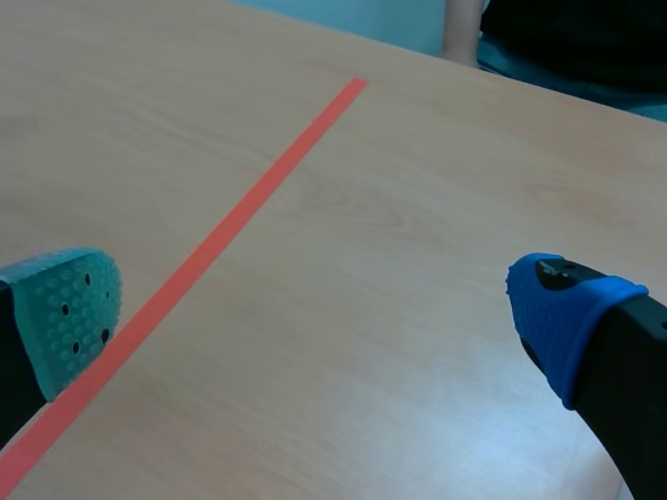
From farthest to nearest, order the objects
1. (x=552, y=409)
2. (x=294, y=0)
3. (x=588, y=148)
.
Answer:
(x=294, y=0)
(x=588, y=148)
(x=552, y=409)

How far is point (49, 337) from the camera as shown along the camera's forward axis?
0.311 feet

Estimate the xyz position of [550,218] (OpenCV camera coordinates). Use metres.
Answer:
(0.198, -0.028, 0.425)

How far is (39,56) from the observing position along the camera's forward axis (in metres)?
0.582

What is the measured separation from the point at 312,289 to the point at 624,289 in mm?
299

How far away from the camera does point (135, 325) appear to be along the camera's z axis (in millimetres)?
352

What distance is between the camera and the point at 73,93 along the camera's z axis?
53.6 cm

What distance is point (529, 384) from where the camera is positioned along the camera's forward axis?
0.325 meters

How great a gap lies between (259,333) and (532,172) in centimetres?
30.9

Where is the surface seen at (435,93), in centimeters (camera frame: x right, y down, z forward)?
(11.8, -18.1, 54.8)

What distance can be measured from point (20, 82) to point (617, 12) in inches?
31.13

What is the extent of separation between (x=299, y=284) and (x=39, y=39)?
0.499 meters

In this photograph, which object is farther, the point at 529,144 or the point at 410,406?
the point at 529,144

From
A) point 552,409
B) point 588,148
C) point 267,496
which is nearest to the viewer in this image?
point 267,496

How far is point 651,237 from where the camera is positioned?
41.4cm

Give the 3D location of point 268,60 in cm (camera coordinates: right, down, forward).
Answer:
(-7.8, -22.9, 58.4)

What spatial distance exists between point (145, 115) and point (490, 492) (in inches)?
18.58

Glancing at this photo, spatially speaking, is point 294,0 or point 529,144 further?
point 294,0

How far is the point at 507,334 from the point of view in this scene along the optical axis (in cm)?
35.1

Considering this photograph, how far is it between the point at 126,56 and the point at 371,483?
0.549 meters

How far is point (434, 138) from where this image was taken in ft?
1.624

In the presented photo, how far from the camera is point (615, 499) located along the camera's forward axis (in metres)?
0.278

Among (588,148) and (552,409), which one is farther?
(588,148)
